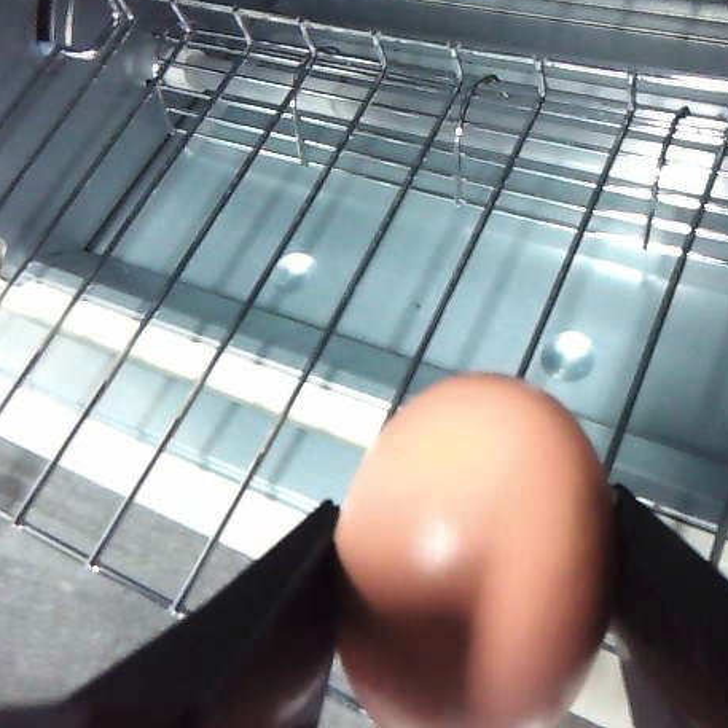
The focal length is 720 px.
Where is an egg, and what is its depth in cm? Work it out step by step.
Location: (473, 537)
Edges: (338, 551), (610, 551)
Apparent span = 610 - 338 = 272 px
Real span ~ 3.8 cm
Depth = focal length * real span / apparent span = 720 * 3.8 / 272 = 10.1 cm
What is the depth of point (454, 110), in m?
0.27
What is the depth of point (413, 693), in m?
0.09
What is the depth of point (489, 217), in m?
0.23
